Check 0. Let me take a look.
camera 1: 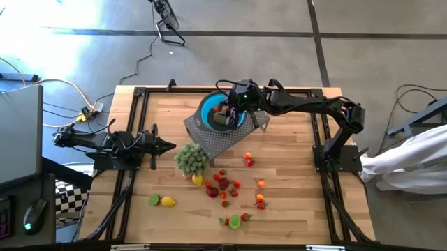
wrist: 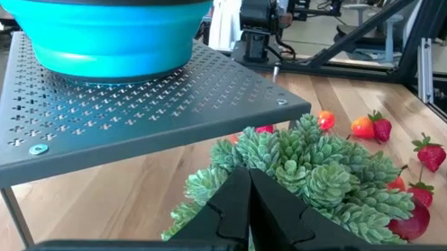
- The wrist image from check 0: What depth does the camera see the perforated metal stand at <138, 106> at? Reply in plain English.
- The depth at the perforated metal stand at <138, 106> is 9.0 inches.
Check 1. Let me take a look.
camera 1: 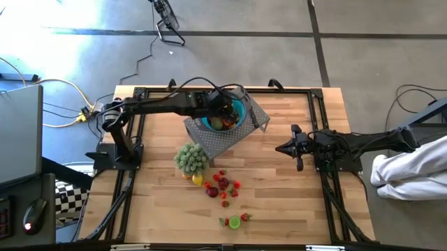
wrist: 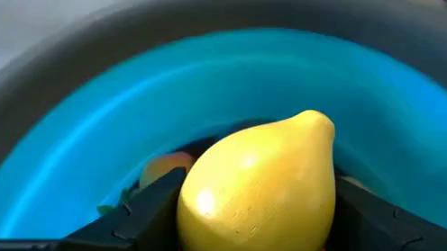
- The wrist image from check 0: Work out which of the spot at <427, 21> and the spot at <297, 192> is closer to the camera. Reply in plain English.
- The spot at <427, 21> and the spot at <297, 192> differ in depth, and the closer of them is the spot at <297, 192>.
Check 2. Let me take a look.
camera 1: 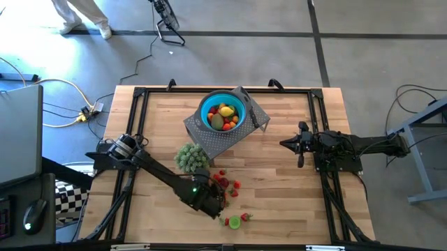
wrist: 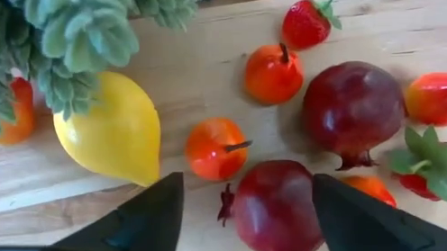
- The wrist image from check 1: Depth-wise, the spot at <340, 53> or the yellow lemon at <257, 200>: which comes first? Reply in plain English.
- Of the spot at <340, 53> and the yellow lemon at <257, 200>, the camera is closer to the yellow lemon at <257, 200>.
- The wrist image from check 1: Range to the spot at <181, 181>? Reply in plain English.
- Along the camera's viewing axis, the spot at <181, 181> is 3.7 inches out.
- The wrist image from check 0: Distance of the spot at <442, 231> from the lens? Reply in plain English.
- The spot at <442, 231> is at a depth of 12.8 inches.
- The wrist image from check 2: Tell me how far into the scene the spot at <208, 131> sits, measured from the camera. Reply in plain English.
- The camera sees the spot at <208, 131> at a depth of 5.8 inches.
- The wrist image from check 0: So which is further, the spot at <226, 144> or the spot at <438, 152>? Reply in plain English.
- Comparing the spot at <226, 144> with the spot at <438, 152>, the object at greater depth is the spot at <438, 152>.
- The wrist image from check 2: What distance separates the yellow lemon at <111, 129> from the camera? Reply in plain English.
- Along the camera's viewing axis, the yellow lemon at <111, 129> is 5.0 inches out.
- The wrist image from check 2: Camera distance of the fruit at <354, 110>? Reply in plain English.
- The fruit at <354, 110> lies at roughly 5.4 inches from the camera.
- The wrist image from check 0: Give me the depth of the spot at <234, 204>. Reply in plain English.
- Along the camera's viewing axis, the spot at <234, 204> is 2.9 inches out.
